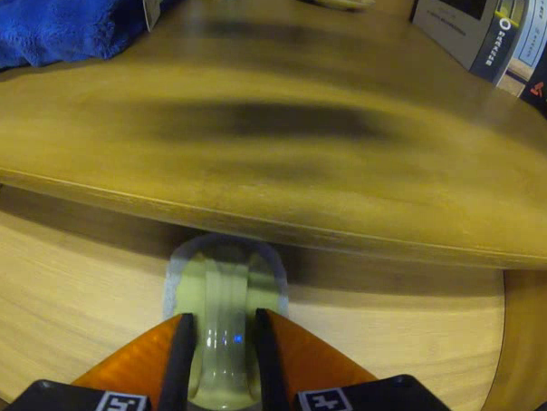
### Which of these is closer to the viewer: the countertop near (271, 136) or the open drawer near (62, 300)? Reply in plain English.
The countertop, I think.

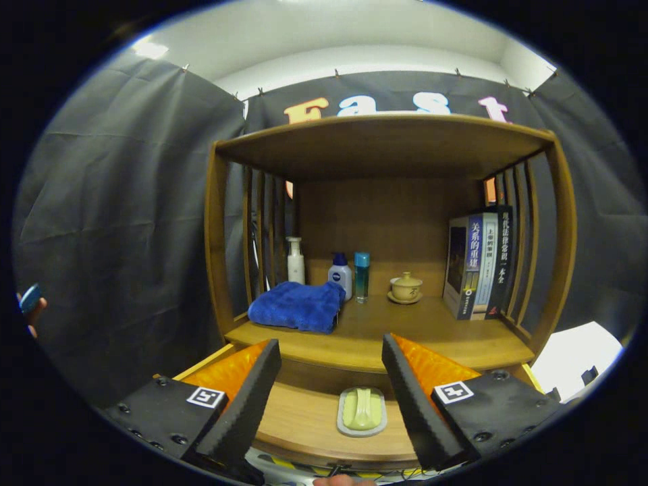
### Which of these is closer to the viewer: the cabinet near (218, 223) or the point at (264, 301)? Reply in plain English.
The cabinet near (218, 223), I think.

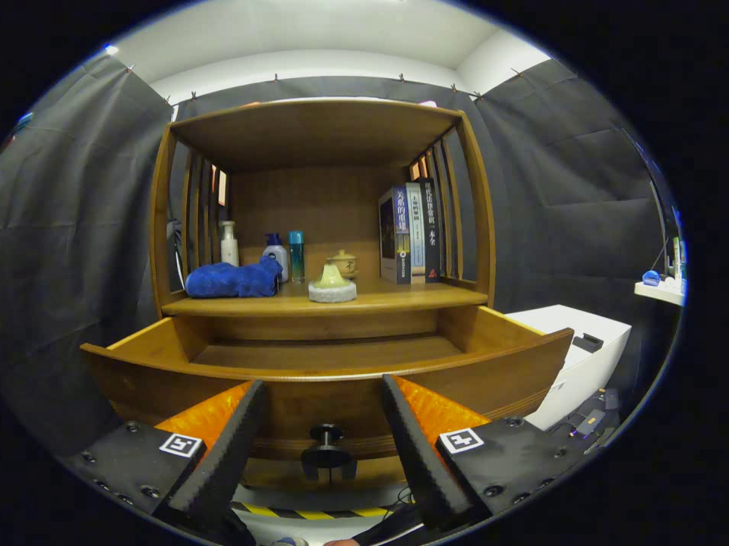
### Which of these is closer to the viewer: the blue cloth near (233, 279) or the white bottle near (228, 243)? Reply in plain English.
The blue cloth, I think.

